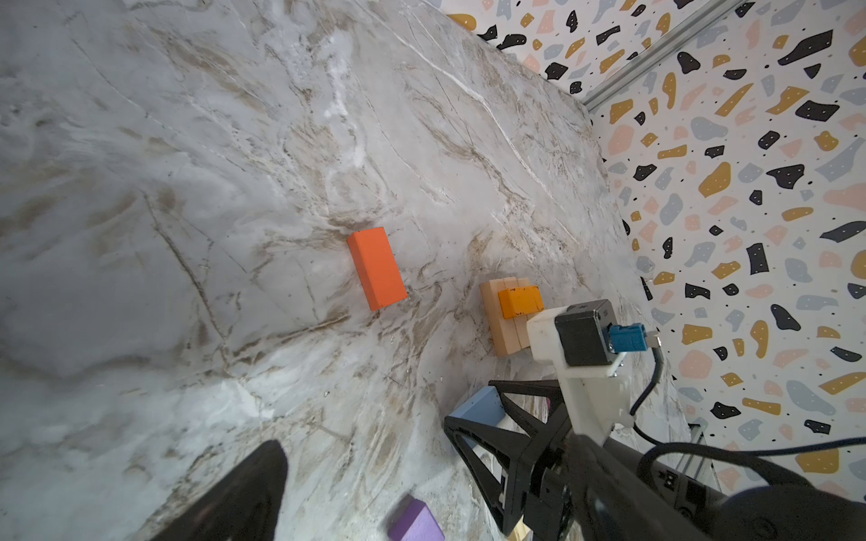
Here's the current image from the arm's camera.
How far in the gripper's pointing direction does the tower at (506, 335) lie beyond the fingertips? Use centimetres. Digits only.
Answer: 20.2
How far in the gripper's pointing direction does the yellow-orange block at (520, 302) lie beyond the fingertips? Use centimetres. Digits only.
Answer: 21.9
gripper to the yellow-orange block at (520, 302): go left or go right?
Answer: right
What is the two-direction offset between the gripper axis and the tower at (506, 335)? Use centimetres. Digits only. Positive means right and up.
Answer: [8.4, -10.2]
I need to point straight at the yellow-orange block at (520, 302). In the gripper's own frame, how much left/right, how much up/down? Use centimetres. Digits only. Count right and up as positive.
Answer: [10.0, -7.5]
